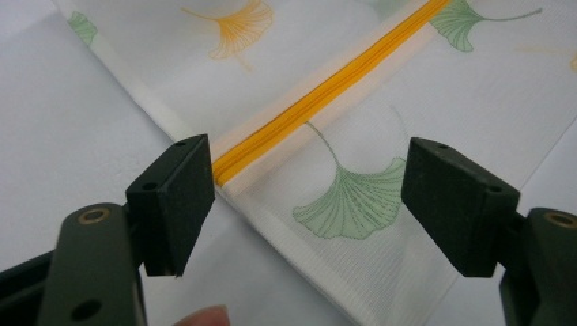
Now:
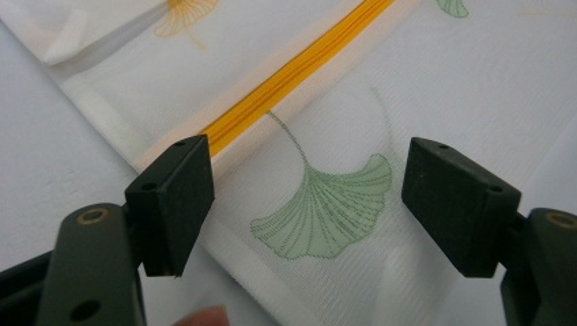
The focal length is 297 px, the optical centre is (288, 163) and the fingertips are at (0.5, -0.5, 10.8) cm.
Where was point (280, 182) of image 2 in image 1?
[317, 179]
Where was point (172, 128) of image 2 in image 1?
[225, 132]
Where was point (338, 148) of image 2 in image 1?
[365, 152]
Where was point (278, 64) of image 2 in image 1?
[313, 84]
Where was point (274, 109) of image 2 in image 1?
[311, 120]
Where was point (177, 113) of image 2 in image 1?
[229, 120]
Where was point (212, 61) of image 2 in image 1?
[258, 81]
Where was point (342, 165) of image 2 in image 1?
[368, 166]
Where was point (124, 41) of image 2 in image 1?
[183, 61]
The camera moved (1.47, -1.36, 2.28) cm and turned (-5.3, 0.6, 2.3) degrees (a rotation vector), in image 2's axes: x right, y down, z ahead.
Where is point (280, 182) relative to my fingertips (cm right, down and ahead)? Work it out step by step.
Same point in image 1: (317, 179)
Lens distortion: small
Corrected for the turn = (317, 179) rotated by (5.3, -0.6, -2.3) degrees = (314, 150)
Shift in x = 314 − 280 = 34 px
Pixels from centre = 314 − 288 = 26 px
Depth = (focal length × move right − pixels from centre × move ahead) / shift = (297 × 1.47 − 26 × 2.28) / 34 = (436.59 − 59.28) / 34 = 377.31 / 34 = 11.1 cm
Right of the camera = (x − centre x) × depth / focal length = (280 − 288) × 11.1 / 297 = -0.3 cm
Down from the camera = (y − centre y) × depth / focal length = (182 − 163) × 11.1 / 297 = 0.7 cm
From the fingertips = (right, down, depth) − fingertips = (-0.3, 0.7, 11.1) − (0.5, -0.5, 10.8) = (-0.8, 1.2, 0.3) cm
Between the fingers? maybe
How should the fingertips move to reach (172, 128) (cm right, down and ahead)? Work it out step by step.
Same point in image 1: (225, 132)
Lens distortion: small
Corrected for the turn = (225, 132) rotated by (5.3, -0.6, -2.3) degrees = (219, 106)
Shift in x = 219 − 172 = 47 px
Pixels from centre = 219 − 288 = -69 px
Depth = (focal length × move right − pixels from centre × move ahead) / shift = (297 × 1.47 − (-69) × 2.28) / 47 = (436.59 − (-157.32)) / 47 = 593.91 / 47 = 12.6 cm
Right of the camera = (x − centre x) × depth / focal length = (172 − 288) × 12.6 / 297 = -4.9 cm
Down from the camera = (y − centre y) × depth / focal length = (128 − 163) × 12.6 / 297 = -1.5 cm
From the fingertips = (right, down, depth) − fingertips = (-4.9, -1.5, 12.6) − (0.5, -0.5, 10.8) = (-5.4, -1.0, 1.8) cm
Between the fingers? no
